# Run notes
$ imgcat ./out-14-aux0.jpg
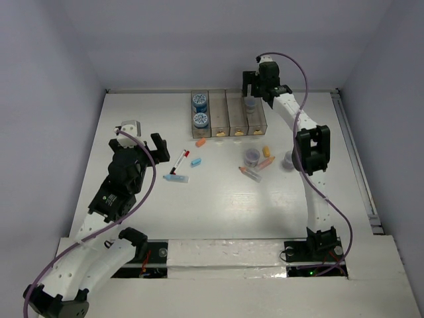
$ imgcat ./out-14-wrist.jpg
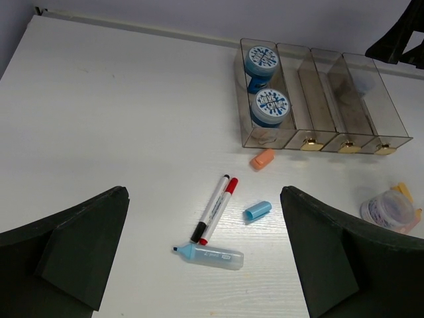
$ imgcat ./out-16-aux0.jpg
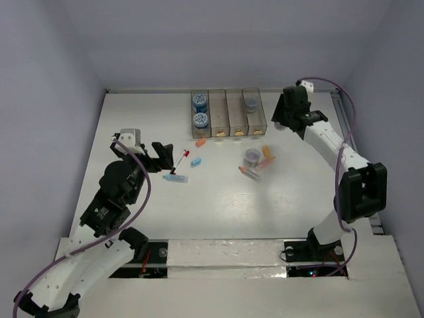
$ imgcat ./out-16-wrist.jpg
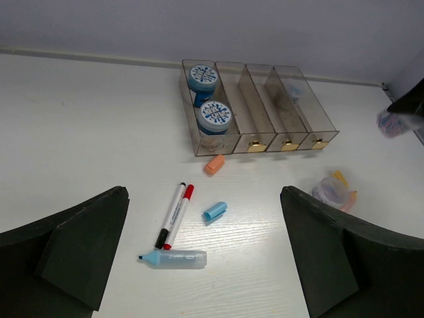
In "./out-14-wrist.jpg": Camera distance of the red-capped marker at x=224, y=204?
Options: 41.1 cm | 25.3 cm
41.1 cm
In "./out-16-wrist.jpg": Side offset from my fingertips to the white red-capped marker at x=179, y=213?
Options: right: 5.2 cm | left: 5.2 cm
left: 5.2 cm
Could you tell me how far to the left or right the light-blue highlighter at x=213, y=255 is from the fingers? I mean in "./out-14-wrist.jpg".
right: 0.6 cm
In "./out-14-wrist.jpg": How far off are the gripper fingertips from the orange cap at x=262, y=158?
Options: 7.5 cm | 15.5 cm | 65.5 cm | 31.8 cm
31.8 cm
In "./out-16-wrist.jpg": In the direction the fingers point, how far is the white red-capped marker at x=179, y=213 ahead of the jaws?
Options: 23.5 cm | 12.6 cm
12.6 cm
